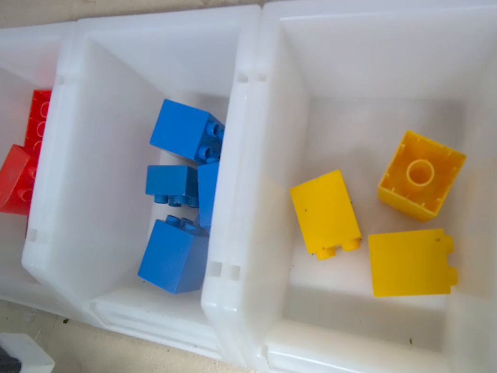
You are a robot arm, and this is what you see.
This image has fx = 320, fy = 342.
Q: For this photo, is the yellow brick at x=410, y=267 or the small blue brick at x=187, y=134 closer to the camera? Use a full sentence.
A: Between the small blue brick at x=187, y=134 and the yellow brick at x=410, y=267, the nearer to the camera turns out to be the yellow brick.
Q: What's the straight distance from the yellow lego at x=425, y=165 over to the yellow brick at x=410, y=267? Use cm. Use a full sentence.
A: The distance of the yellow lego at x=425, y=165 from the yellow brick at x=410, y=267 is about 5 cm.
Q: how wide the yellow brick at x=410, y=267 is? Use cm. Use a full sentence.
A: Measured across, the yellow brick at x=410, y=267 comes to 4 cm.
